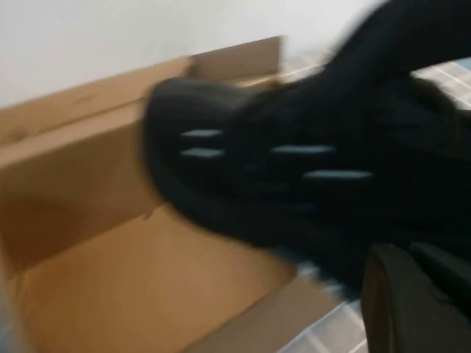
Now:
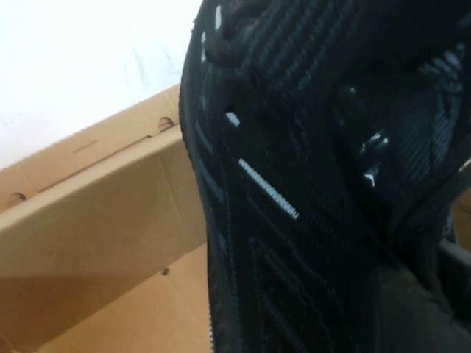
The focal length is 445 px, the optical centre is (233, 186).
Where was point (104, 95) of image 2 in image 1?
[108, 59]
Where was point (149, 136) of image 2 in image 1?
[137, 102]
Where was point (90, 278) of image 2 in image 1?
[92, 207]
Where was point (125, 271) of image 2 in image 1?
[118, 207]
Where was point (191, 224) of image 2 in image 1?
hidden
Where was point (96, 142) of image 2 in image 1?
[92, 98]
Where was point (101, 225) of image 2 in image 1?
[113, 164]
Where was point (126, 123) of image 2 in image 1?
[120, 86]
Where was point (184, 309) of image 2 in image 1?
[163, 244]
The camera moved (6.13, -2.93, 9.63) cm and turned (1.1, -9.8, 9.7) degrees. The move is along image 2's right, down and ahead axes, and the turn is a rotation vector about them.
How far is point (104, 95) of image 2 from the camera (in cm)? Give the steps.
Same point in image 1: (108, 59)
Lens distortion: small
Corrected for the turn = (108, 59) rotated by (-1.1, 9.8, -9.7) degrees = (169, 88)
Shift in x = 169 − 104 = 65 px
Pixels from centre = 169 − 233 = -64 px
Depth = (focal length × move right − pixels from centre × move ahead) / shift = (445 × 6.13 − (-64) × 9.63) / 65 = (2727.85 − (-616.32)) / 65 = 3344.17 / 65 = 51.4 cm
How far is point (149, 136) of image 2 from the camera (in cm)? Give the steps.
Same point in image 1: (137, 102)
Lens distortion: small
Corrected for the turn = (137, 102) rotated by (-1.1, 9.8, -9.7) degrees = (203, 123)
Shift in x = 203 − 149 = 54 px
Pixels from centre = 203 − 233 = -30 px
Depth = (focal length × move right − pixels from centre × move ahead) / shift = (445 × 6.13 − (-30) × 9.63) / 54 = (2727.85 − (-288.9)) / 54 = 3016.75 / 54 = 55.9 cm
